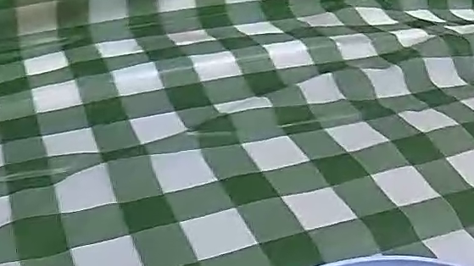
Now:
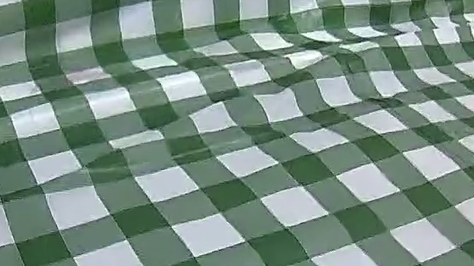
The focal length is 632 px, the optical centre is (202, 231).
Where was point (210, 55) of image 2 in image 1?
[316, 25]
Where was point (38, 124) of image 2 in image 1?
[141, 83]
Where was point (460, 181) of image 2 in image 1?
out of view
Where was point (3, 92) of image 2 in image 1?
[104, 48]
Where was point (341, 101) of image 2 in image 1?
[447, 82]
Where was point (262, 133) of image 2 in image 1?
[371, 108]
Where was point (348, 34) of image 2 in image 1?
[451, 15]
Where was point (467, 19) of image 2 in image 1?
out of view
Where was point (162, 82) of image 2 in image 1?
[268, 49]
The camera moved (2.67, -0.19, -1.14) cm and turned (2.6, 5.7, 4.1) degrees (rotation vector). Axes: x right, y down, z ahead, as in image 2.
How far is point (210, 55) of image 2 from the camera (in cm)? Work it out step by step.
Match in image 1: (316, 25)
Lens distortion: too large to triangulate
Estimated depth: about 56.2 cm
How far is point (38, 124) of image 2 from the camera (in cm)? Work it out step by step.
Match in image 1: (141, 83)
Lens distortion: too large to triangulate
Estimated depth: about 46.4 cm
